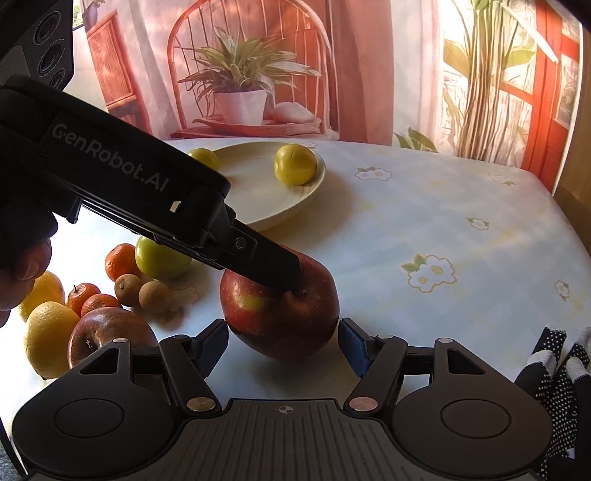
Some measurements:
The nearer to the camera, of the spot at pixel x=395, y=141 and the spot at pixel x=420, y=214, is the spot at pixel x=420, y=214.
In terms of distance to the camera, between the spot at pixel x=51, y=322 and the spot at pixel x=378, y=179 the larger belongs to the spot at pixel x=378, y=179.
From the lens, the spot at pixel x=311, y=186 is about 0.291 meters away.
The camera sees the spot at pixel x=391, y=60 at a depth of 0.374 meters.
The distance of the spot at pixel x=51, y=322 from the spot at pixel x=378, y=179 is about 0.356 meters.
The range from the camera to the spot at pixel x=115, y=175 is 0.056 meters.
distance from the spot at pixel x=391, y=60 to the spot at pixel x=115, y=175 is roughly 0.517 meters
